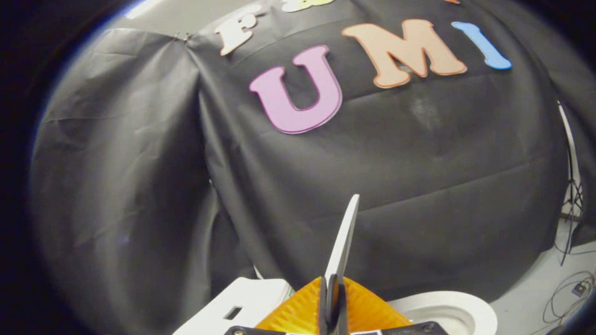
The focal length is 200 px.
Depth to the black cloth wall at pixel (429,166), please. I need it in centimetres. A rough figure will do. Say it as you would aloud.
forty-five centimetres
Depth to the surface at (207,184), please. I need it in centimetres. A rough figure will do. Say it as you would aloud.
sixty-three centimetres
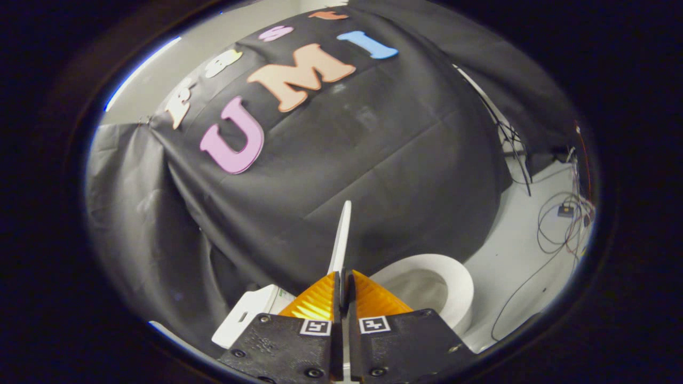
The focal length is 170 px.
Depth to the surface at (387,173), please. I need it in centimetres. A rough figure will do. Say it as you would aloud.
fifty-two centimetres
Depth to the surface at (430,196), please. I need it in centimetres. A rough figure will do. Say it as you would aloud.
fifty-two centimetres
